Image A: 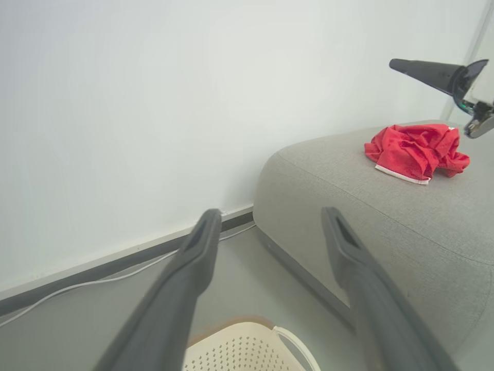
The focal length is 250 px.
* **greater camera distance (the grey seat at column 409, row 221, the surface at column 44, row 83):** The surface at column 44, row 83
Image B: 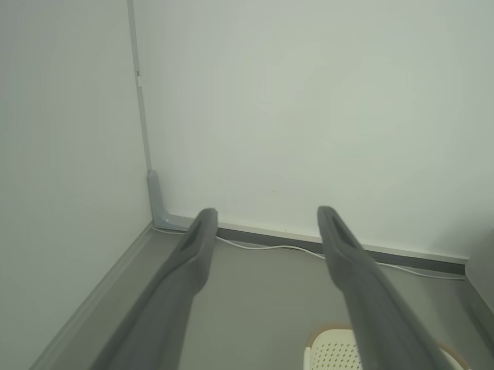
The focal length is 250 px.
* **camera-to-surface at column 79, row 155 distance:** 52 centimetres
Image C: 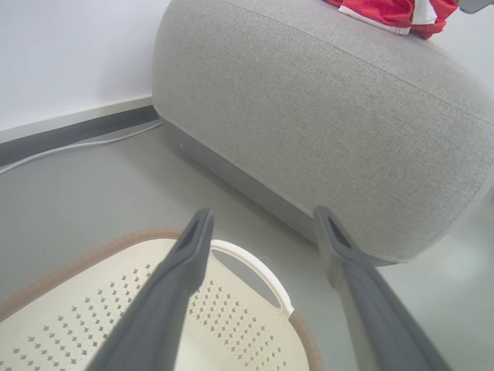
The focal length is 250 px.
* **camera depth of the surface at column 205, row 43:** 38 centimetres
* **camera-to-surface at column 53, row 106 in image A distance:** 48 centimetres
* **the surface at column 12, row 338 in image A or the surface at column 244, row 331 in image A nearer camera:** The surface at column 244, row 331 in image A
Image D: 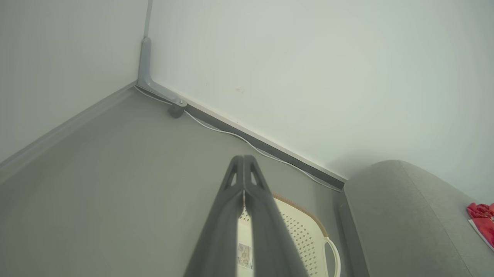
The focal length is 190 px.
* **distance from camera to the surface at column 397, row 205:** 54 centimetres
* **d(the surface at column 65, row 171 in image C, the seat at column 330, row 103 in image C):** 48 centimetres
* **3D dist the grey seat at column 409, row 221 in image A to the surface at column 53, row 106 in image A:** 66 centimetres
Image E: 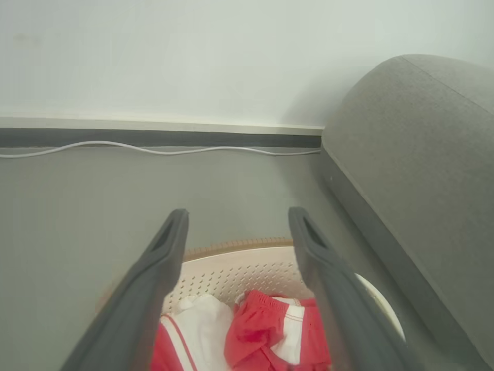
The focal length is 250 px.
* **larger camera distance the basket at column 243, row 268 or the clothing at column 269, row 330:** The basket
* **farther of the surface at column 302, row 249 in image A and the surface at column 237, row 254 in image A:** The surface at column 237, row 254 in image A
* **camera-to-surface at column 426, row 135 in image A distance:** 47 centimetres
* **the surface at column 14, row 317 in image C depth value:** 19 centimetres
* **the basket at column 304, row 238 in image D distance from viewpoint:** 54 centimetres
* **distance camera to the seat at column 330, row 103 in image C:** 30 centimetres
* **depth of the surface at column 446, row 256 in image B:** 75 centimetres
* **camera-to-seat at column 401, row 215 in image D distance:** 52 centimetres
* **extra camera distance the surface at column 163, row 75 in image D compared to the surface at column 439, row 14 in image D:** 28 centimetres
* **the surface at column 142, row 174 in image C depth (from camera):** 54 centimetres
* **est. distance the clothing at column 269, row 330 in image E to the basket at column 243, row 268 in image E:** 8 centimetres
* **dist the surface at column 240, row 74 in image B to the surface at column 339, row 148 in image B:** 32 centimetres
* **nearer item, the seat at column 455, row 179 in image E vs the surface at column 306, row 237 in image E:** The surface at column 306, row 237 in image E
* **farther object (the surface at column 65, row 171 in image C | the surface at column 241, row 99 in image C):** The surface at column 65, row 171 in image C
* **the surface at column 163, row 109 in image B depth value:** 72 centimetres
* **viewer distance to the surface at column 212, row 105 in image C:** 41 centimetres
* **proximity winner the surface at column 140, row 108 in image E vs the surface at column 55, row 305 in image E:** The surface at column 55, row 305 in image E
